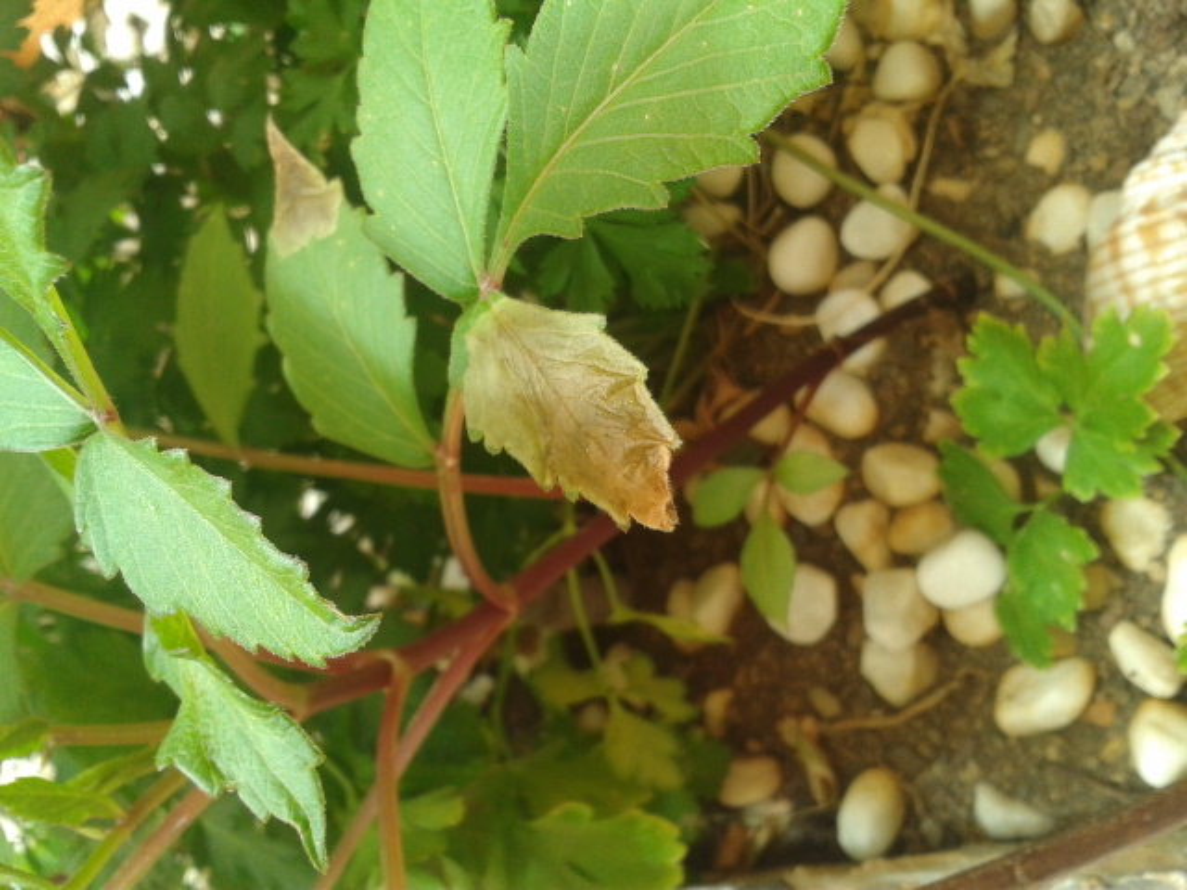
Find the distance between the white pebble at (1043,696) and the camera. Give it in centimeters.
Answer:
39.4 centimeters
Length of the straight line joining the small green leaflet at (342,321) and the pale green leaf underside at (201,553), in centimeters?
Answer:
9.7 centimeters
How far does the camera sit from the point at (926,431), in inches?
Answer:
16.5 inches
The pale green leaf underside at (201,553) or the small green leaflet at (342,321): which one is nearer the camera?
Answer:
the pale green leaf underside
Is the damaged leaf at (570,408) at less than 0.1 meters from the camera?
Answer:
no
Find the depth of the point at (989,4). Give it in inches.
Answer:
15.7 inches
